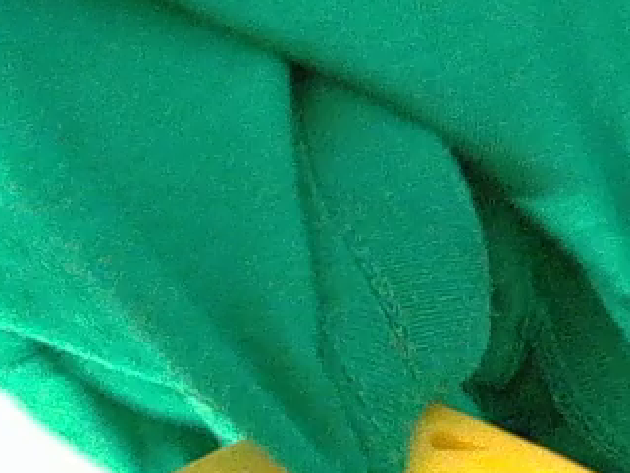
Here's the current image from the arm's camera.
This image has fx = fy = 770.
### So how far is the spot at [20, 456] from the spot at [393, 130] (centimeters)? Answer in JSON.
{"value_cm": 16.9}

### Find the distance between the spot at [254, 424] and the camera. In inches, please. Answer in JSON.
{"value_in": 3.1}

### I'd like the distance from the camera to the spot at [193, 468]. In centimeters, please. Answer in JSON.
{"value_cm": 7.8}

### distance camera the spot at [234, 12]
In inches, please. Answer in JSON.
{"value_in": 3.6}

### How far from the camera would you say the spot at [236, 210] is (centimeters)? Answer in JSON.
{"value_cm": 8.7}

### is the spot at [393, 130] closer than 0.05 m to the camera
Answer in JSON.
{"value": false}

